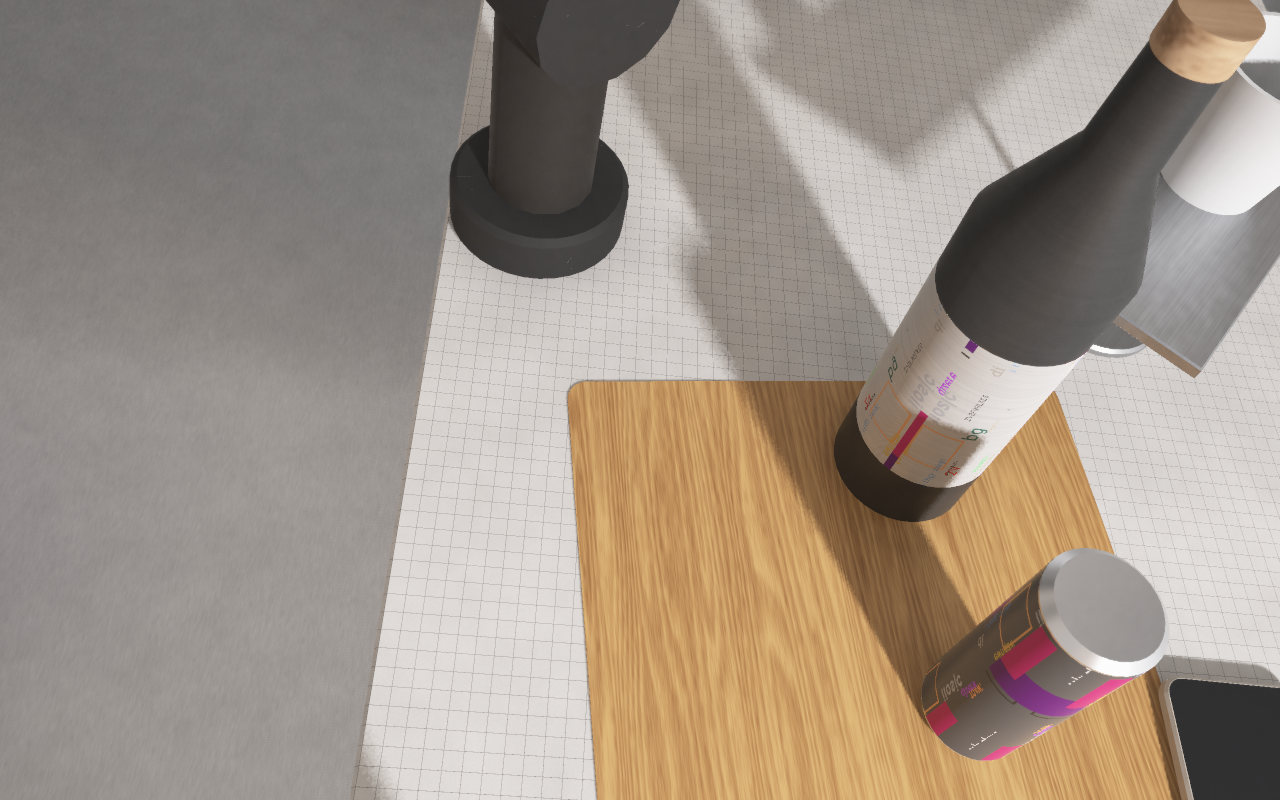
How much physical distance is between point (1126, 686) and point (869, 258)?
0.291 meters

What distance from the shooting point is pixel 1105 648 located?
0.405 meters

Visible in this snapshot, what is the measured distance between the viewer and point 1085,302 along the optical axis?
1.382 feet

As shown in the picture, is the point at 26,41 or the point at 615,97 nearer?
the point at 615,97

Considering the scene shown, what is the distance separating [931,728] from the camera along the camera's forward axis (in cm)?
51.4

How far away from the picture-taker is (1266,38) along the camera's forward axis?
554 mm

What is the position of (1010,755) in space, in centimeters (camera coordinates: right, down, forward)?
(17.9, 17.2, 51.7)

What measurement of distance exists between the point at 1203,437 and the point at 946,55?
34.3 cm

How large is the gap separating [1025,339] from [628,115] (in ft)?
1.194

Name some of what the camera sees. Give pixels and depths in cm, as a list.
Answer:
- can (1046, 654): 41.7 cm
- bottle (1033, 276): 42.0 cm

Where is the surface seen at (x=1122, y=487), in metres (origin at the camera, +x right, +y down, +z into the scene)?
(0.277, 0.050, 0.614)

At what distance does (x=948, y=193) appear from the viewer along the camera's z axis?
724 mm

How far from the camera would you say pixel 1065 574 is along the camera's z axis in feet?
1.378

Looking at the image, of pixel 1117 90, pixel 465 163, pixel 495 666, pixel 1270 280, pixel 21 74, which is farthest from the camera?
pixel 21 74

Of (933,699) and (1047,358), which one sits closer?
(1047,358)

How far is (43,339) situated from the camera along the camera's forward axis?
161.2cm

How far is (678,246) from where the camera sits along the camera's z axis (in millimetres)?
662

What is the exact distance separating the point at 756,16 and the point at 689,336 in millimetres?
307
